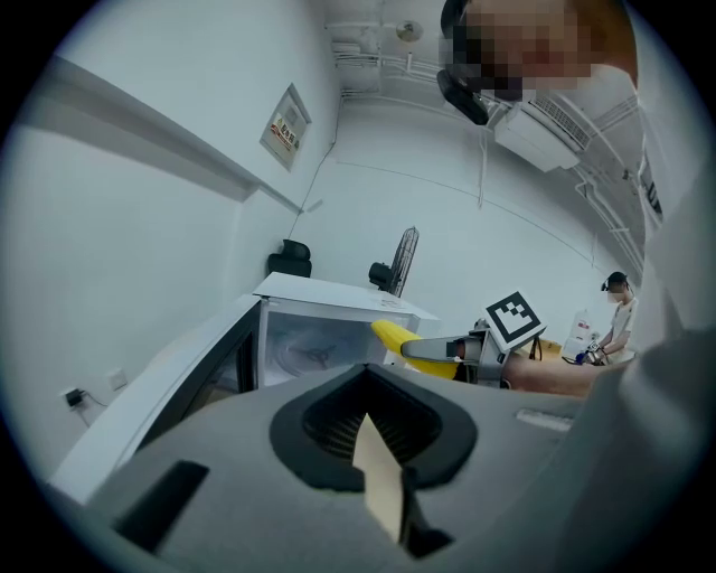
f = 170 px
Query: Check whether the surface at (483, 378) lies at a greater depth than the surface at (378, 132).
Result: No.
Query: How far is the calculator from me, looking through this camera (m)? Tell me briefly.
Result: There isn't a calculator in this view.
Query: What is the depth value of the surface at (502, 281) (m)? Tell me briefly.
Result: Roughly 1.59 metres.
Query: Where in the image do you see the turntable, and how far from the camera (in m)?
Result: (307, 353), 0.47 metres
